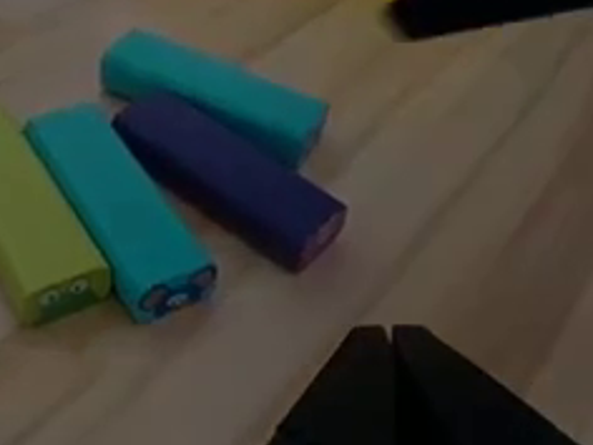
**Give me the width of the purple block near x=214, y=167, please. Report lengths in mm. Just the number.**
26

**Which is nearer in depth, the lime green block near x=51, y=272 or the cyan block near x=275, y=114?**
lime green block

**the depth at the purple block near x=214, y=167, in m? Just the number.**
0.246

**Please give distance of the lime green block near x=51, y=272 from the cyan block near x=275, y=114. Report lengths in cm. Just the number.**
9.4

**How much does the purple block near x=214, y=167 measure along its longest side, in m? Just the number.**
0.078

